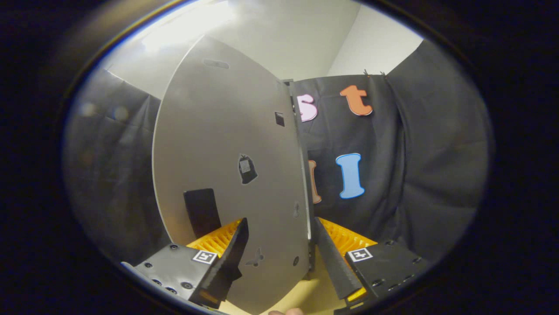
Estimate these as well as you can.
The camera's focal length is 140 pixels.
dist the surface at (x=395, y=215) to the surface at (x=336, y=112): 92.9 centimeters
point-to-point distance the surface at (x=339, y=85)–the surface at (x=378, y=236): 131.0 centimeters
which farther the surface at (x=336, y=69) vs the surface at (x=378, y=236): The surface at (x=336, y=69)
